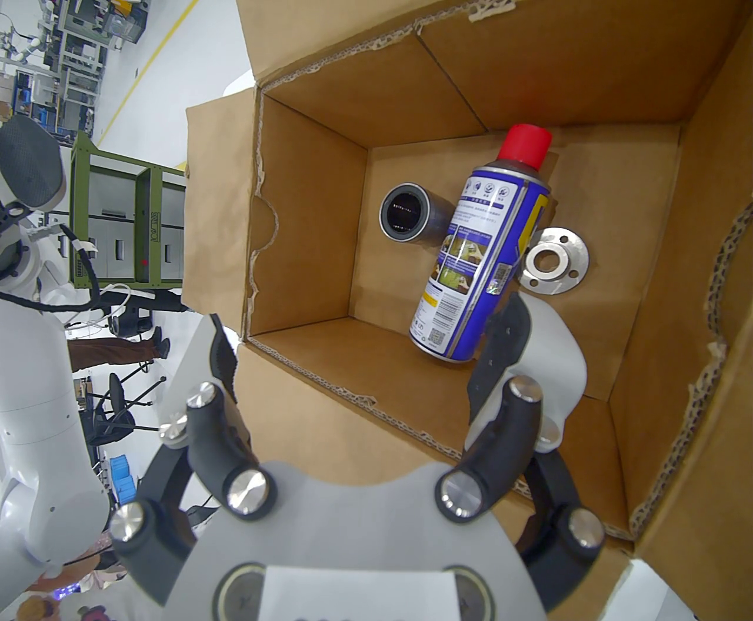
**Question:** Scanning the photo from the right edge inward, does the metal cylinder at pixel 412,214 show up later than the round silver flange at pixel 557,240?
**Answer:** yes

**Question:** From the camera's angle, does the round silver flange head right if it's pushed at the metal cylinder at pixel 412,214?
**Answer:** no

